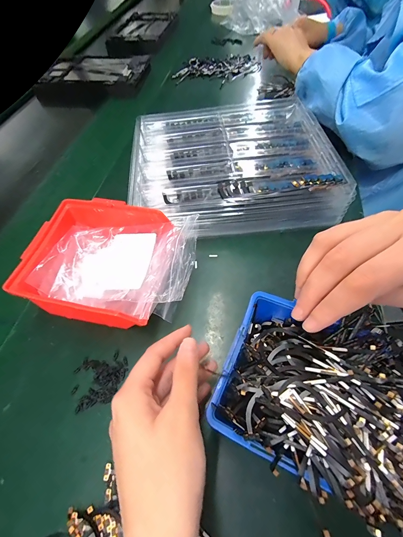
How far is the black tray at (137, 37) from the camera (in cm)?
70.2
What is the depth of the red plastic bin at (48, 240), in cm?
27.6
